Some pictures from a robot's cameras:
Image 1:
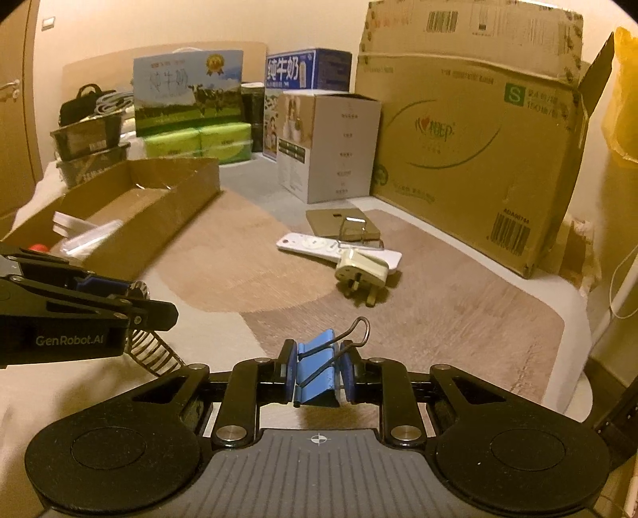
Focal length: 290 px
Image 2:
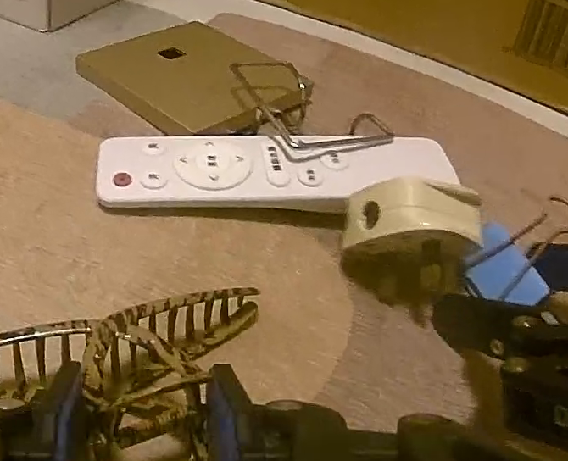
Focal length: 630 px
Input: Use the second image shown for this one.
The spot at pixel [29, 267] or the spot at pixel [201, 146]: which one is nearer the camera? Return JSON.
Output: {"answer": "spot at pixel [29, 267]"}
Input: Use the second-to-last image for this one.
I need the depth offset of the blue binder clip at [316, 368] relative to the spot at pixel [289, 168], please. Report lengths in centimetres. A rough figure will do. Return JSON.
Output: {"answer_cm": -38}
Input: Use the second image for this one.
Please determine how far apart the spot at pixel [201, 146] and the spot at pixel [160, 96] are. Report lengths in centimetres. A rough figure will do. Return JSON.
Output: {"answer_cm": 5}
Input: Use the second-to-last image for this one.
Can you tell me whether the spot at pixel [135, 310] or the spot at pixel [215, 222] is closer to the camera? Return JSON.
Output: {"answer": "spot at pixel [135, 310]"}
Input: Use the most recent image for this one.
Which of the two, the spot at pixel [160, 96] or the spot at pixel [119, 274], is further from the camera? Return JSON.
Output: {"answer": "spot at pixel [160, 96]"}
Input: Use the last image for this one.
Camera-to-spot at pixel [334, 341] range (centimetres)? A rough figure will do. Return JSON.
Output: {"answer_cm": 21}
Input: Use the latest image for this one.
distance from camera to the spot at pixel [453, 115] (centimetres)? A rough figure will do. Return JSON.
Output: {"answer_cm": 36}
